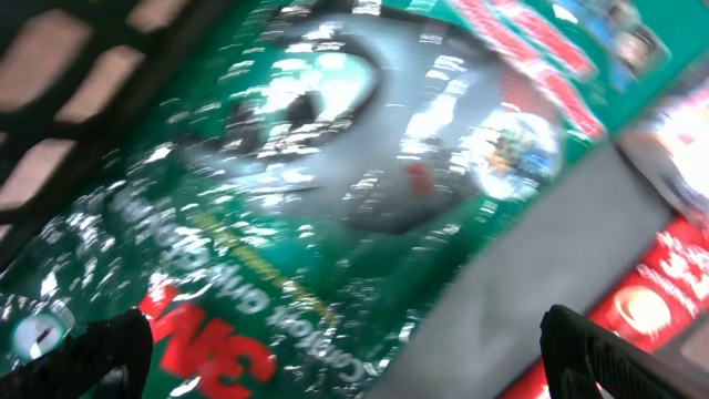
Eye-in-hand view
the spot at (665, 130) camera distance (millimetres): 137
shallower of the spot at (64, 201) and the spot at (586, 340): spot at (586, 340)
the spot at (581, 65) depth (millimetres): 124
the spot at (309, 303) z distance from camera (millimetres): 132
